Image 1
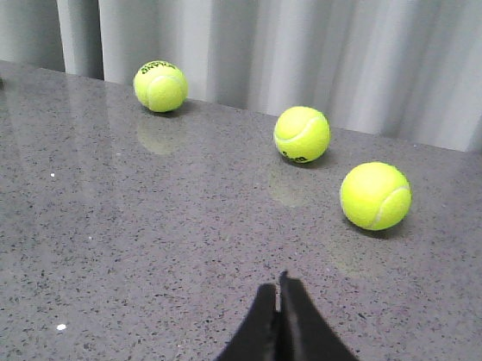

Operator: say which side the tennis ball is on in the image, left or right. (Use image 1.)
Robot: left
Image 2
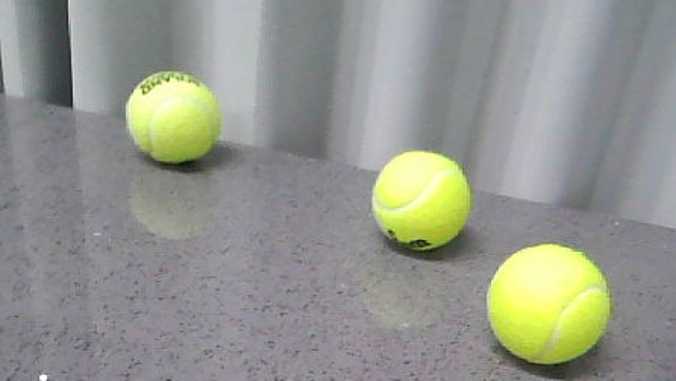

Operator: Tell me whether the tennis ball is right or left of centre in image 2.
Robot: right
